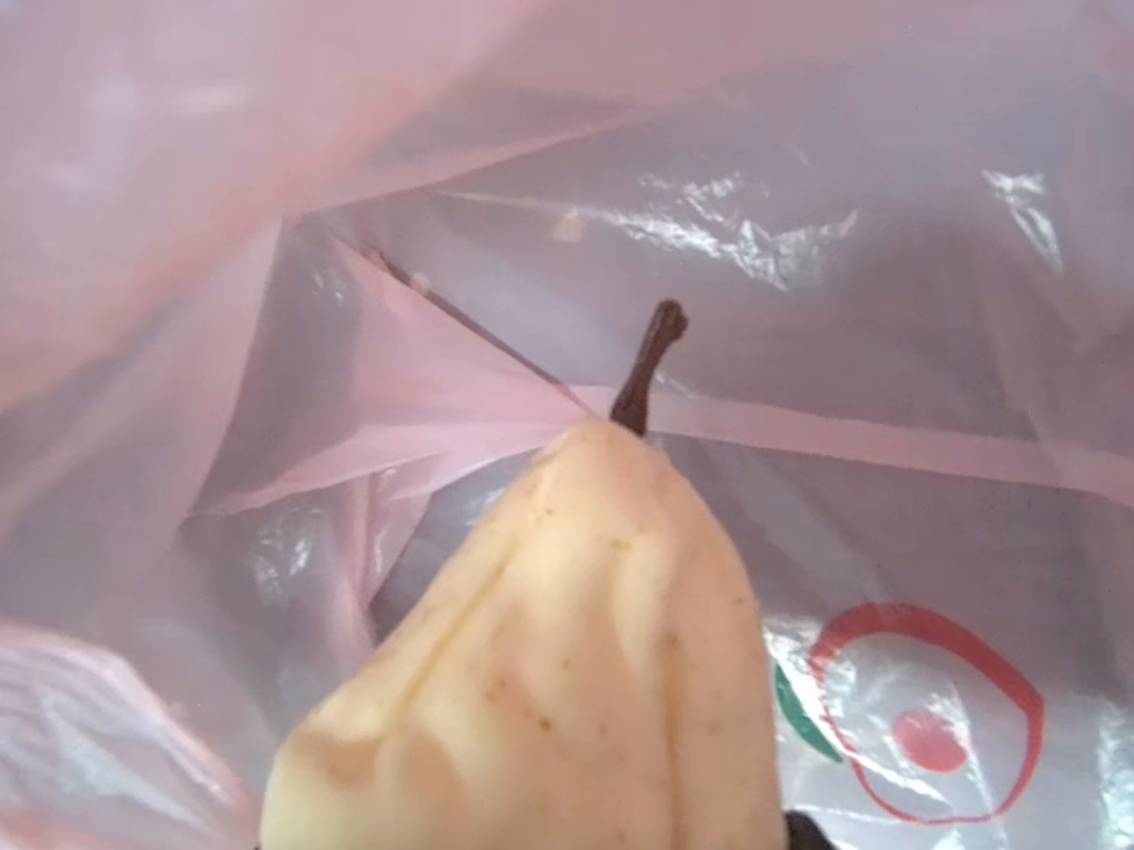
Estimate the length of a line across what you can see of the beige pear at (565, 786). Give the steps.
Real span: about 5.1 cm
Edges: (263, 813), (778, 768)
Span in pixels = sqrt((778 - 263)^2 + (813 - 768)^2) = 517 px
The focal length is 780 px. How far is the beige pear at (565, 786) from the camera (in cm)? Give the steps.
Depth = focal length * real span / span in pixels = 780 * 5.1 / 517 = 7.7 cm
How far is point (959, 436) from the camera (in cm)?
18.2
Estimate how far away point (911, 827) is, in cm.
18.0
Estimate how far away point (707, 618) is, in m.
0.086
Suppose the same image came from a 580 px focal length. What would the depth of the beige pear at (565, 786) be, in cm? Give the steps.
Depth = focal length * real span / span in pixels = 580 * 5.1 / 517 = 5.7 cm
